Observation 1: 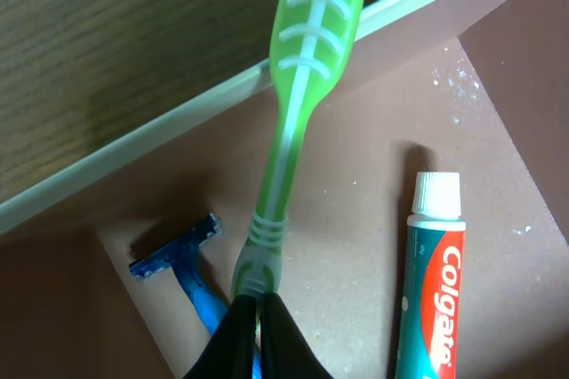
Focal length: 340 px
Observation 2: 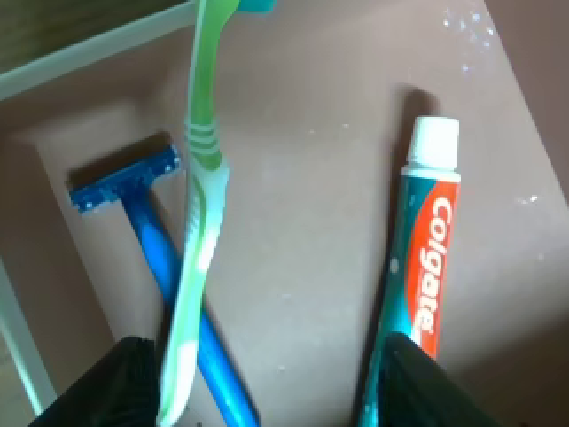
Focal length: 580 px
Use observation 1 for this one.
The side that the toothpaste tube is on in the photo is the right.
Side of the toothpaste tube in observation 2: right.
